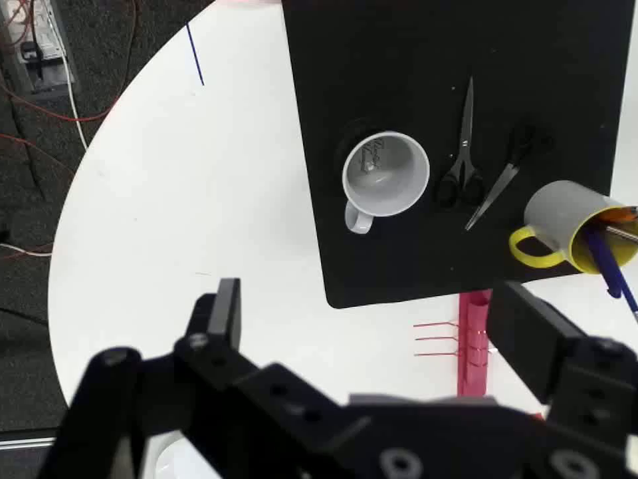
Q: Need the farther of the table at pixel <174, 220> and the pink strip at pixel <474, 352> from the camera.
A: The pink strip
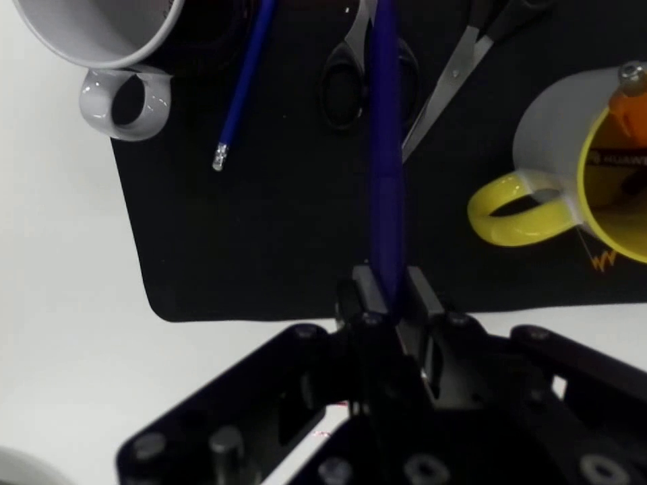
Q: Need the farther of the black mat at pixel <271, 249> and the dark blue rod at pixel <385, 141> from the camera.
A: The black mat
